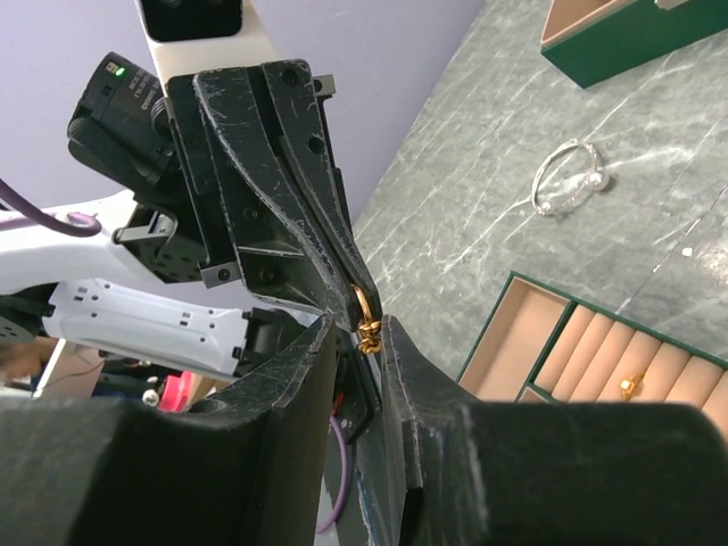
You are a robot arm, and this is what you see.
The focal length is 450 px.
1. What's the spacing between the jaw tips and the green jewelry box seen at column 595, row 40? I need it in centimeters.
About 34 cm straight-line.
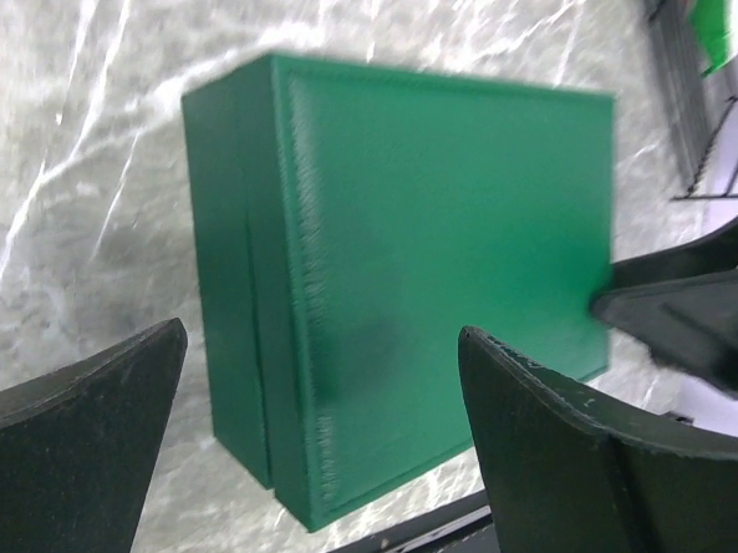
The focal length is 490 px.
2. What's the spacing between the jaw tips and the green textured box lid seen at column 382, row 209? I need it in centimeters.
About 6 cm straight-line.
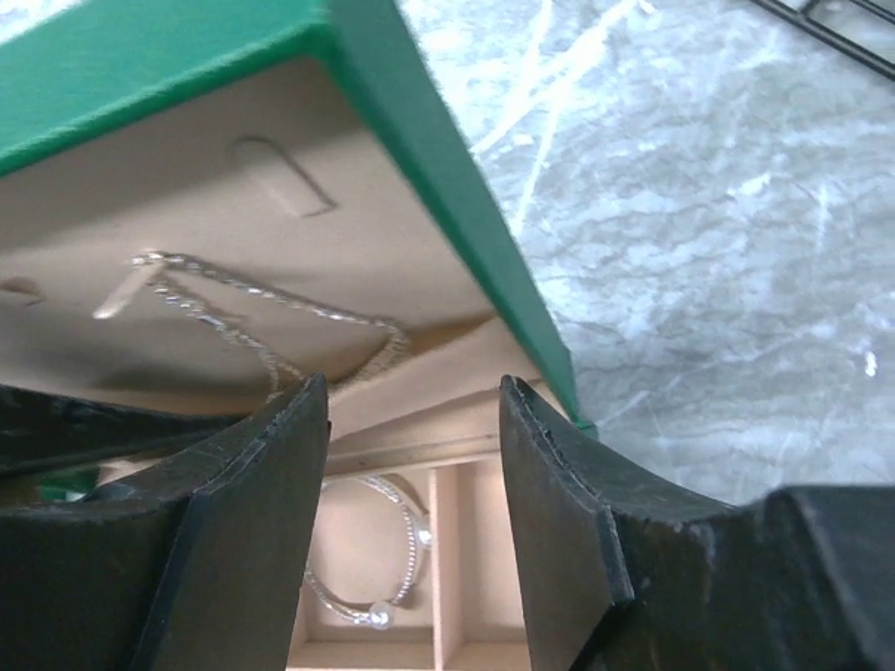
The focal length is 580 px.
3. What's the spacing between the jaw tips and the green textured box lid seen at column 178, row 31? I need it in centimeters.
About 10 cm straight-line.
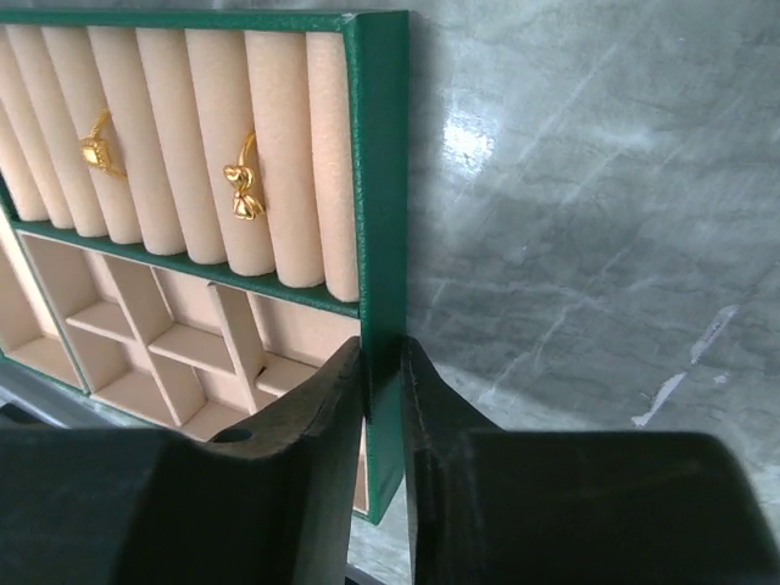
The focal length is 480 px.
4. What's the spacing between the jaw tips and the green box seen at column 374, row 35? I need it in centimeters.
About 9 cm straight-line.
